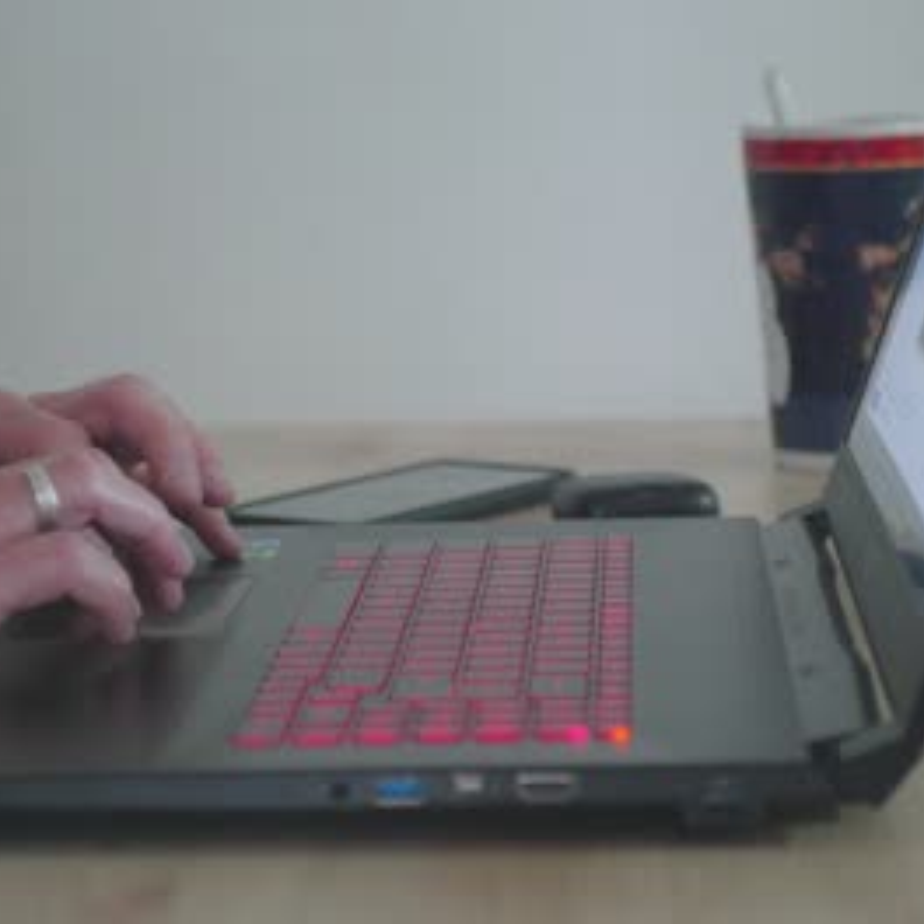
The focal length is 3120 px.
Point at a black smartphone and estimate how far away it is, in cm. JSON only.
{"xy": [411, 495], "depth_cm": 113.5}
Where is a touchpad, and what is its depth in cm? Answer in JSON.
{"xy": [152, 624], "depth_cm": 92.8}
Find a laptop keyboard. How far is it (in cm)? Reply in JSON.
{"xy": [456, 649], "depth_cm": 87.8}
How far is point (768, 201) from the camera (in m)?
1.165
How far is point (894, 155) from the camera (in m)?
1.140
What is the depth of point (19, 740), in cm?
83.7
